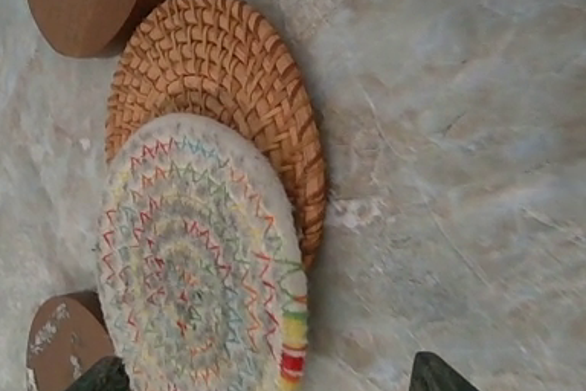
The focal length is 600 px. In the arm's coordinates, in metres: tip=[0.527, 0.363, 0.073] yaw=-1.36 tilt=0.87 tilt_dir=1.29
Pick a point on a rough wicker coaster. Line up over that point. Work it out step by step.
Rough wicker coaster: pixel (219, 84)
Going straight down, the gripper lands at: (456, 304)
Error right in the image ≈ -0.074 m
Error up in the image ≈ 0.053 m
Image right, in the arm's axes = (cos(yaw), sin(yaw)) = (cos(-1.36), sin(-1.36)) = (0.209, -0.978)
Image up, in the arm's axes = (-sin(yaw), cos(yaw)) = (0.978, 0.209)
Move = error right · image right + error up · image up = -0.074 · (0.209, -0.978) + 0.053 · (0.978, 0.209) = (0.036, 0.083) m
New position = tip + move = (0.527, 0.363) + (0.036, 0.083) = (0.563, 0.446) m
Distance to move = √(0.036² + 0.083²) = 0.090 m
Lined up already (within 0.02 m)? 0.090 ≥ 0.02, so no
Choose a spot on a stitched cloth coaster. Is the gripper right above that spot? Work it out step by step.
Stitched cloth coaster: pixel (198, 281)
Going straight down, the gripper lands at: (456, 304)
Error right in the image ≈ -0.078 m
Error up in the image ≈ -0.007 m (measured parallel to the ground, though from here the point appears above the landing spot)
Image right, in the arm's axes = (cos(yaw), sin(yaw)) = (cos(-1.36), sin(-1.36)) = (0.209, -0.978)
Image up, in the arm's axes = (-sin(yaw), cos(yaw)) = (0.978, 0.209)
Move = error right · image right + error up · image up = -0.078 · (0.209, -0.978) + (-0.007) · (0.978, 0.209) = (-0.023, 0.075) m
New position = tip + move = (0.527, 0.363) + (-0.023, 0.075) = (0.504, 0.438) m
Distance to move = √((-0.023)² + 0.075²) = 0.078 m
Lined up (within 0.02 m)? 0.078 ≥ 0.02, so no
